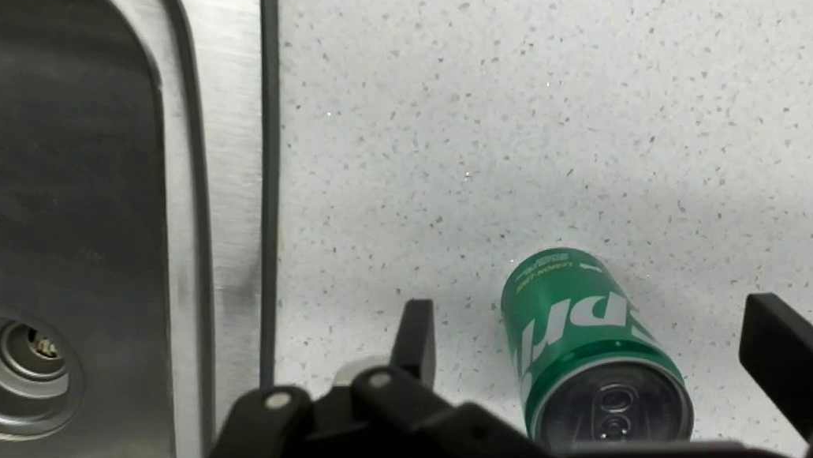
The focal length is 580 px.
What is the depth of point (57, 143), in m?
0.369
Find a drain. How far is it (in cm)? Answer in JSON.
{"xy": [24, 364], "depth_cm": 42.5}
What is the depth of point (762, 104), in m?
0.258
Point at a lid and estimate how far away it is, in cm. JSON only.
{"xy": [620, 402], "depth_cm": 18.9}
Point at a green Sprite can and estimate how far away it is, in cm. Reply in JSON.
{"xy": [599, 378], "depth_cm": 18.5}
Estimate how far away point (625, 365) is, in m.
0.185
